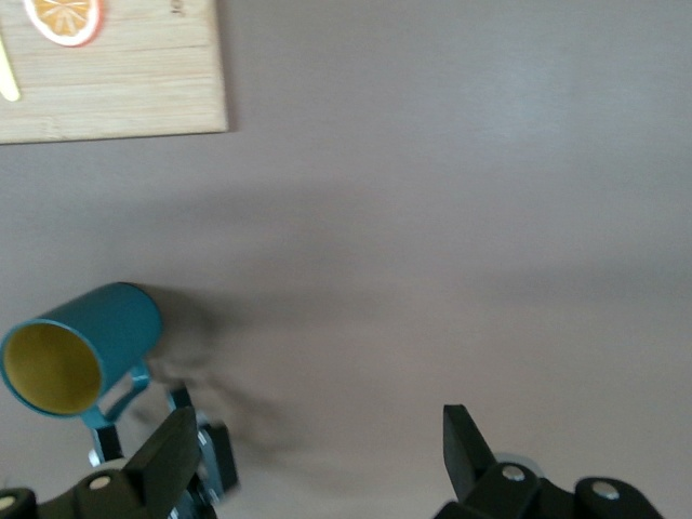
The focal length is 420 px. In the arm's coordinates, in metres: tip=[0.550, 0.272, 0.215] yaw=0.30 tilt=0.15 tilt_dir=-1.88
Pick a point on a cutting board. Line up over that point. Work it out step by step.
Cutting board: pixel (147, 78)
Going straight down, the gripper lands at: (354, 271)
Offset right in the image ~ -0.159 m
Offset up in the image ~ 0.161 m
Image right, in the arm's axes = (cos(yaw), sin(yaw)) = (cos(0.30), sin(0.30)) = (0.955, 0.296)
Image up, in the arm's axes = (-sin(yaw), cos(yaw)) = (-0.296, 0.955)
Move = offset right * image right + offset up * image up = -0.159 * (0.955, 0.296) + 0.161 * (-0.296, 0.955) = (-0.200, 0.107) m
New position = tip + move = (0.550, 0.272) + (-0.200, 0.107) = (0.350, 0.379) m
Distance to move = sqrt((-0.200)**2 + 0.107**2) = 0.227 m
Lined up to begin with (within 0.02 m)? 0.227 >= 0.02, so no
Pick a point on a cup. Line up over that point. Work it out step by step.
Cup: pixel (63, 357)
Going straight down, the gripper lands at: (354, 271)
Offset right in the image ~ -0.243 m
Offset up in the image ~ -0.062 m
Image right, in the arm's axes = (cos(yaw), sin(yaw)) = (cos(0.30), sin(0.30)) = (0.955, 0.296)
Image up, in the arm's axes = (-sin(yaw), cos(yaw)) = (-0.296, 0.955)
Move = offset right * image right + offset up * image up = -0.243 * (0.955, 0.296) + (-0.062) * (-0.296, 0.955) = (-0.214, -0.131) m
New position = tip + move = (0.550, 0.272) + (-0.214, -0.131) = (0.336, 0.141) m
Distance to move = sqrt((-0.214)**2 + (-0.131)**2) = 0.251 m
Lined up to begin with (within 0.02 m)? 0.251 >= 0.02, so no
